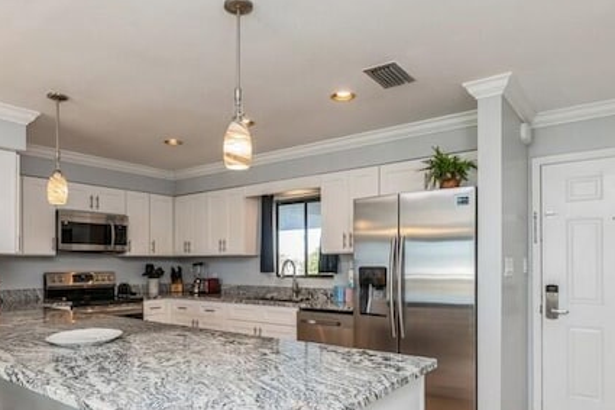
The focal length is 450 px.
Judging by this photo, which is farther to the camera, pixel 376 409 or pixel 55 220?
pixel 55 220

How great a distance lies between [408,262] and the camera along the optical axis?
3166 millimetres

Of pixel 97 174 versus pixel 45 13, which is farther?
pixel 97 174

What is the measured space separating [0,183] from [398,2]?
9.33 ft

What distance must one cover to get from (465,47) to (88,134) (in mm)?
3075

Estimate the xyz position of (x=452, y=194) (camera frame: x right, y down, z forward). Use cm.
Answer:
(95, -6, 304)

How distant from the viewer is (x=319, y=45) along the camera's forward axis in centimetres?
242

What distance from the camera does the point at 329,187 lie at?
14.1 feet

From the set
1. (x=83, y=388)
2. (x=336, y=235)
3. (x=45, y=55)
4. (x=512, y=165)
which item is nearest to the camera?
(x=83, y=388)

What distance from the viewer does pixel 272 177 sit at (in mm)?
4737

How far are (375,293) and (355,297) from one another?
189 millimetres

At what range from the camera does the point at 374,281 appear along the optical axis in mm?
3332

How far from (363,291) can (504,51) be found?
1.81m

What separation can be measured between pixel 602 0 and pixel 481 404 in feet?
7.33

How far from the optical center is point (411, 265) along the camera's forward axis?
3151mm

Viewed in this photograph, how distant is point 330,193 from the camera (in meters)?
4.26

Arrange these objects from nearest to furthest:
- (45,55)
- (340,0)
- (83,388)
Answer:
(83,388)
(340,0)
(45,55)

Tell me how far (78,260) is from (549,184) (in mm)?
4522

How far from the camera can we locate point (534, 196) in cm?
357

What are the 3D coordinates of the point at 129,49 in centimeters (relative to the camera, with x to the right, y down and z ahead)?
(-93, -80, 242)

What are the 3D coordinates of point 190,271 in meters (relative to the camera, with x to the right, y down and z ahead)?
(-1.50, 0.86, 5.70)

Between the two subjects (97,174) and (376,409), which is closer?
(376,409)

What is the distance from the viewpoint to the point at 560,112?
346 centimetres
